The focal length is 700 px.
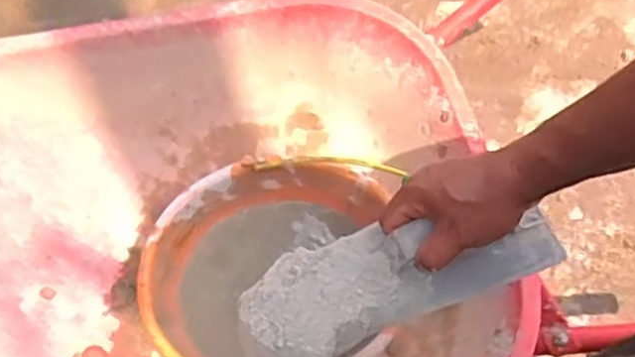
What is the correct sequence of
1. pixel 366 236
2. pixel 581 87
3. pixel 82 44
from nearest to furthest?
1. pixel 366 236
2. pixel 82 44
3. pixel 581 87

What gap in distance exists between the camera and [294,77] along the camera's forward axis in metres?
1.03

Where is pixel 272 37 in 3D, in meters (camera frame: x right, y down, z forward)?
(-0.063, -0.197, 0.978)

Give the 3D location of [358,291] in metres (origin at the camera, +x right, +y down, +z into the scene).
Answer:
(0.033, 0.090, 0.564)

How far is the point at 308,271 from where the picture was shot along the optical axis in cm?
56.9

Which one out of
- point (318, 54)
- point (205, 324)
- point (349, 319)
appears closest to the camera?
point (349, 319)

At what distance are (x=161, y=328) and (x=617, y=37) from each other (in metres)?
1.15

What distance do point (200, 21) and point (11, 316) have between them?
45.9 cm

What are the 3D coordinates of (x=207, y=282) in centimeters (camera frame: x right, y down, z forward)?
(-13.0, 12.3, 82.2)

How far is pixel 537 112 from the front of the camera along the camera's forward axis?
1388 mm

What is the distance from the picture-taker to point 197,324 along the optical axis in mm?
799

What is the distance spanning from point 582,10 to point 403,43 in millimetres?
745

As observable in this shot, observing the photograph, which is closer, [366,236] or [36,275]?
[366,236]

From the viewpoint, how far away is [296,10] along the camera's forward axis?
96.6 cm

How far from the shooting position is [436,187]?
1.762 ft

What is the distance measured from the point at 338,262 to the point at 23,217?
21.65 inches

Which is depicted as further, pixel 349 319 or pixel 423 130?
pixel 423 130

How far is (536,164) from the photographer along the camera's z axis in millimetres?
503

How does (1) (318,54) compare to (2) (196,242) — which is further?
(1) (318,54)

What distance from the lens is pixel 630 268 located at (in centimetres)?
130.9

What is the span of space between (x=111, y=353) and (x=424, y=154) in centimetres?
49.8

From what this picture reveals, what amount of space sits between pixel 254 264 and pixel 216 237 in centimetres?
5.7

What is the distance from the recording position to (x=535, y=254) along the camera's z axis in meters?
0.59
